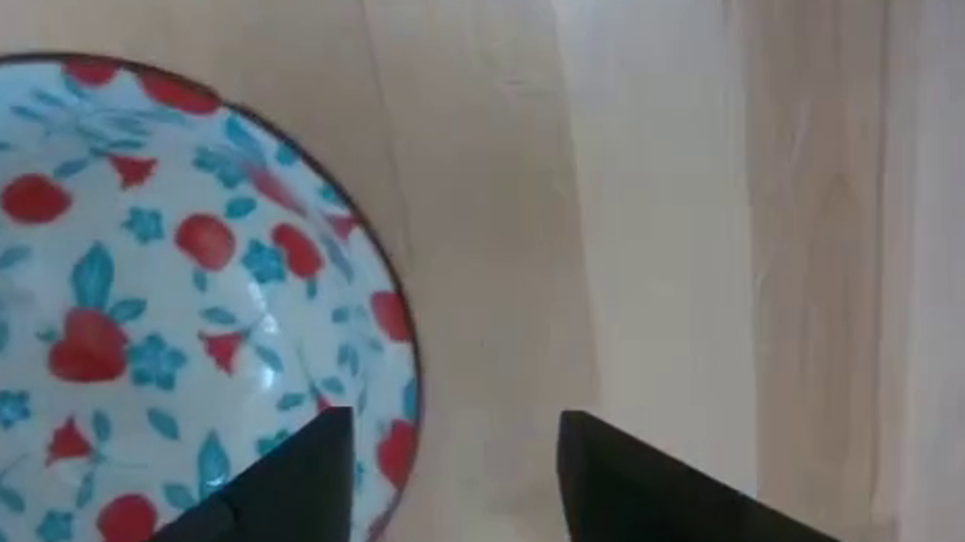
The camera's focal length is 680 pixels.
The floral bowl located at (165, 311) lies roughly 0.099 metres from the fingertips.
